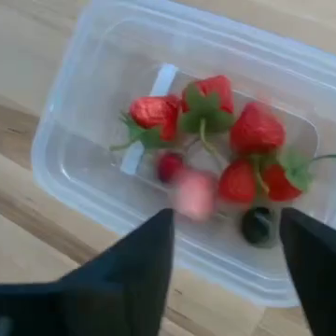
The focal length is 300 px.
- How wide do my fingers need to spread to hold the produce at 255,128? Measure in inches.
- I'd say 1.2 inches.
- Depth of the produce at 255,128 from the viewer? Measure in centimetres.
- 17.2 centimetres from the camera.
